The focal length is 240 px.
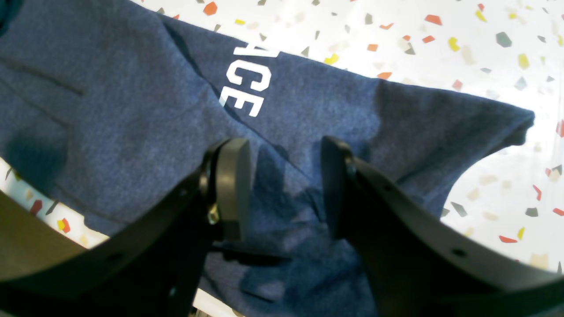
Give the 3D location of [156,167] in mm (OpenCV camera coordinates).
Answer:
(-95, 2, 182)

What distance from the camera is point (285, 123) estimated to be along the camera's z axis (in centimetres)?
18.6

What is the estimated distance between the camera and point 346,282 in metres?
0.165

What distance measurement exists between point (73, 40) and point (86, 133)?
0.300 ft

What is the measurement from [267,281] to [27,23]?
30.6cm

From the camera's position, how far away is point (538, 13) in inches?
7.76

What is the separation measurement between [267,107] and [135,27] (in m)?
0.129

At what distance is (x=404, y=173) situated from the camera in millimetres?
153

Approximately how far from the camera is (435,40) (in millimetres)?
198

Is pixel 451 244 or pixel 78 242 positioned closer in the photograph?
pixel 451 244

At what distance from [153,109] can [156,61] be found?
39 mm

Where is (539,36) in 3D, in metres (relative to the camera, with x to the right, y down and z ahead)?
(0.214, -0.110, 0.194)

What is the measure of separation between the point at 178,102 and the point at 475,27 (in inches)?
9.97

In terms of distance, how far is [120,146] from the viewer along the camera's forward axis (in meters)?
0.185

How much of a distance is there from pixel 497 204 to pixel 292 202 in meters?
0.155

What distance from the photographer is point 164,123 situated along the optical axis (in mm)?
183

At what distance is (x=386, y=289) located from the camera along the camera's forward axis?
73 millimetres

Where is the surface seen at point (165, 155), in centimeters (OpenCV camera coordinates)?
(-8.8, -0.8, 18.1)

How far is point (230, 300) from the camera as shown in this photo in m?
0.158

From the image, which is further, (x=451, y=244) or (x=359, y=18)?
(x=359, y=18)
